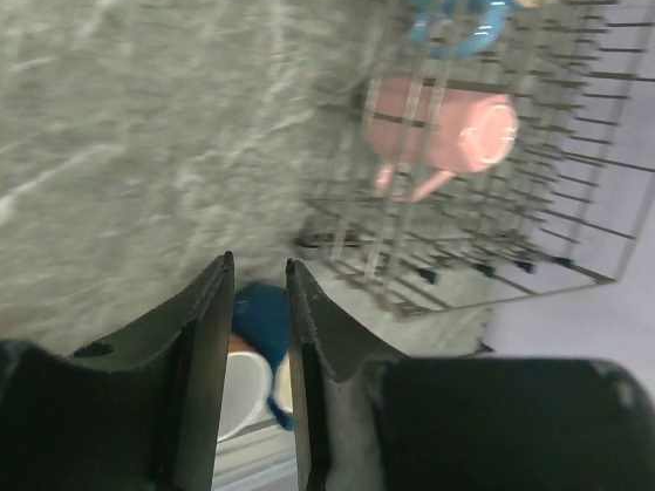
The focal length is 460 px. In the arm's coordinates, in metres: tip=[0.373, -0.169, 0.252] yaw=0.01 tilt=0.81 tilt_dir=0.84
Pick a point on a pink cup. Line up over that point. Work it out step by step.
Pink cup: at (473, 136)
Going straight down, the gripper lands at: (84, 152)
Gap right in the image ≈ 0.248 m
Gap up in the image ≈ 0.012 m
Image right, in the arm's axes = (cos(yaw), sin(yaw)) = (cos(0.01), sin(0.01)) = (1.000, 0.010)
Image up, in the arm's axes = (-sin(yaw), cos(yaw)) = (-0.010, 1.000)
Move = gap right × image right + gap up × image up = 0.248 × (1.000, 0.010) + 0.012 × (-0.010, 1.000) = (0.248, 0.014) m
New position = tip + move = (0.373, -0.169) + (0.248, 0.014) = (0.621, -0.155) m
Length of the move = √(0.248² + 0.014²) = 0.248 m
Already lined up (within 0.02 m)? 0.248 ≥ 0.02, so no
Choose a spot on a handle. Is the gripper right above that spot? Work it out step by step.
Handle: at (492, 22)
Going straight down, the gripper lands at: (84, 152)
Gap right in the image ≈ 0.273 m
Gap up in the image ≈ 0.095 m
Image right, in the arm's axes = (cos(yaw), sin(yaw)) = (cos(0.01), sin(0.01)) = (1.000, 0.010)
Image up, in the arm's axes = (-sin(yaw), cos(yaw)) = (-0.010, 1.000)
Move = gap right × image right + gap up × image up = 0.273 × (1.000, 0.010) + 0.095 × (-0.010, 1.000) = (0.272, 0.098) m
New position = tip + move = (0.373, -0.169) + (0.272, 0.098) = (0.645, -0.071) m
Length of the move = √(0.272² + 0.098²) = 0.289 m
Lined up (within 0.02 m)? 0.289 ≥ 0.02, so no
